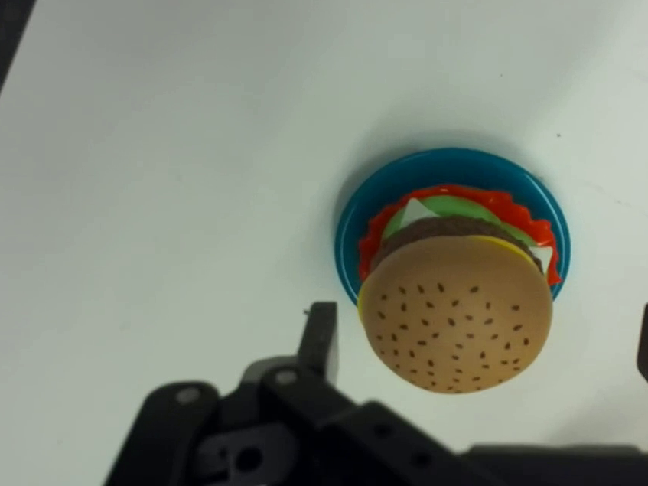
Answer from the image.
Query: Depth reading at the small round blue plate at pixel x=451, y=163?
a) 4.5 centimetres
b) 21.6 centimetres
c) 7.6 centimetres
d) 12.8 centimetres
Result: b)
Query: Say how far the surface at x=430, y=19 is from the surface at x=73, y=138.
a) 3.6 centimetres
b) 15.9 centimetres
c) 7.6 centimetres
d) 1.7 centimetres
Result: b)
Query: I want to know how far the fake burger at pixel x=456, y=321 is from the camera.
a) 8.3 centimetres
b) 18.2 centimetres
Result: b)
Query: Please estimate how far the small round blue plate at pixel x=451, y=163 lies from the fake burger at pixel x=456, y=321.
a) 3.4 centimetres
b) 6.7 centimetres
Result: b)
Query: What is the Euclidean distance between the surface at x=203, y=163 and the surface at x=196, y=323?
a) 8.8 centimetres
b) 41.8 centimetres
c) 19.2 centimetres
d) 4.0 centimetres
Result: a)
